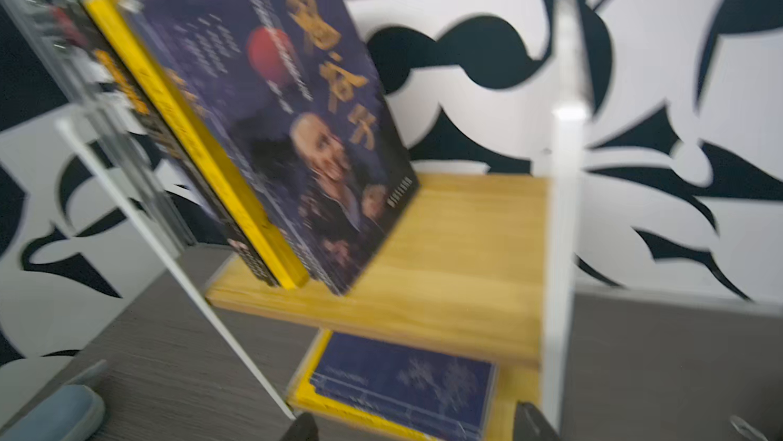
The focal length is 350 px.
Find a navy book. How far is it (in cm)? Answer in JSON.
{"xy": [425, 390], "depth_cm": 35.1}
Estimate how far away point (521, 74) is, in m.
0.407
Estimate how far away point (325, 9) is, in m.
0.279
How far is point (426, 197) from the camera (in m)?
0.368
